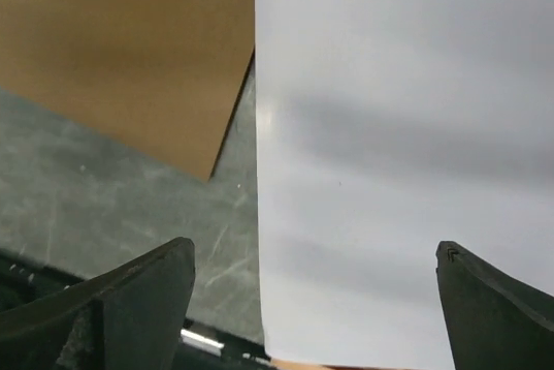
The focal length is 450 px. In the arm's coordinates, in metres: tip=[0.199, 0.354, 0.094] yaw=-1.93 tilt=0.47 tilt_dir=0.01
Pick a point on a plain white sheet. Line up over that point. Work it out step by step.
Plain white sheet: pixel (510, 87)
Spot straight below the gripper: (351, 159)
Offset right in the image ≈ 0.070 m
Offset up in the image ≈ 0.039 m
Image right, in the arm's axes = (cos(yaw), sin(yaw)) = (cos(-1.93), sin(-1.93)) = (-0.352, -0.936)
Image up, in the arm's axes = (-sin(yaw), cos(yaw)) = (0.936, -0.352)
Move = offset right * image right + offset up * image up = 0.070 * (-0.352, -0.936) + 0.039 * (0.936, -0.352) = (0.012, -0.079) m
Target = tip + move = (0.199, 0.354) + (0.012, -0.079) = (0.211, 0.275) m
Distance to move = sqrt(0.012^2 + (-0.079)^2) = 0.080 m
Lined up before the move (within 0.02 m)? 0.080 >= 0.02, so no
